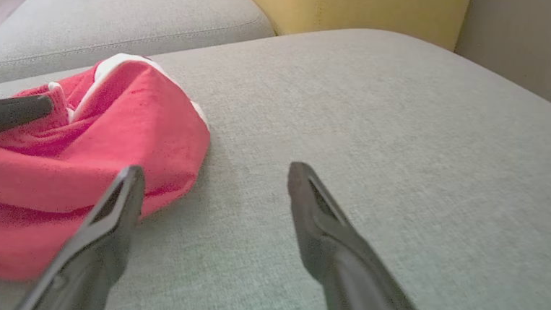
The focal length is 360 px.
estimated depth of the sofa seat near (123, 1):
64.4 cm
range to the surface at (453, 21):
67.0 cm
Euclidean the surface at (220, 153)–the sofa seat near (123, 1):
55.8 cm
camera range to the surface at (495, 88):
35.2 cm
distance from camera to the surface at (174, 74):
34.8 cm
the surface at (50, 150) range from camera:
17.2 cm
